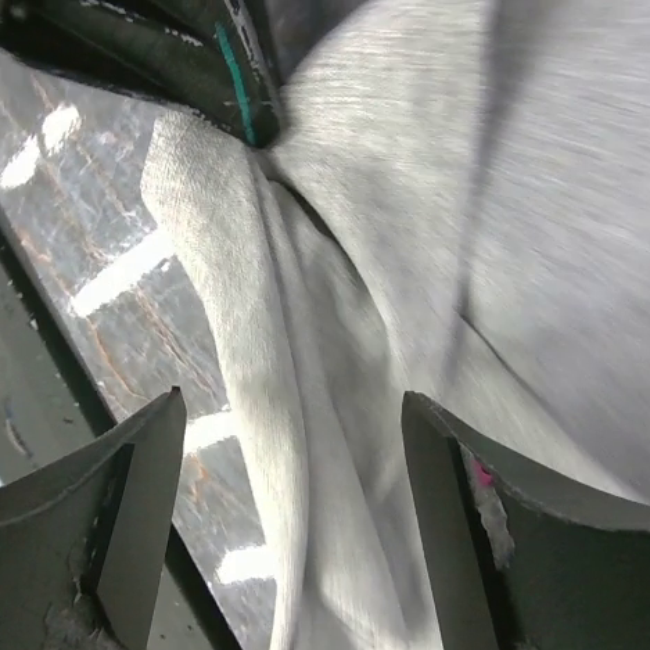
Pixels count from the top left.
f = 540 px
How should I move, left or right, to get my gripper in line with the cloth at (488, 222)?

right

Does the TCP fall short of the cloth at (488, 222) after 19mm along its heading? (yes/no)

Yes

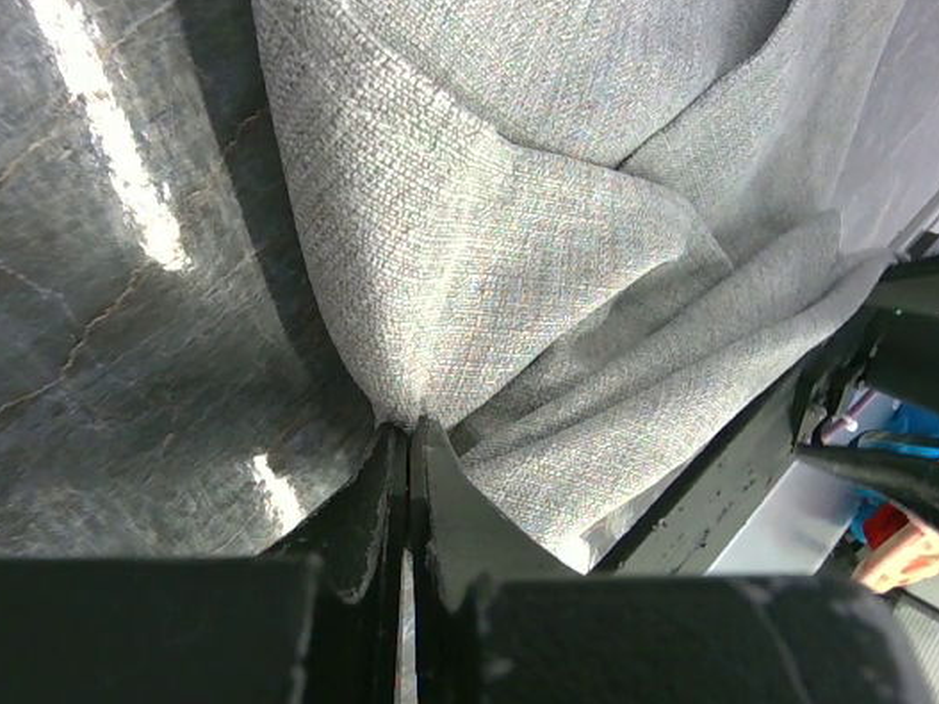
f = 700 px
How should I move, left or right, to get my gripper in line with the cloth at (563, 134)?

right

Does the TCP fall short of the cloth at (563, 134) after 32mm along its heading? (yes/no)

Yes

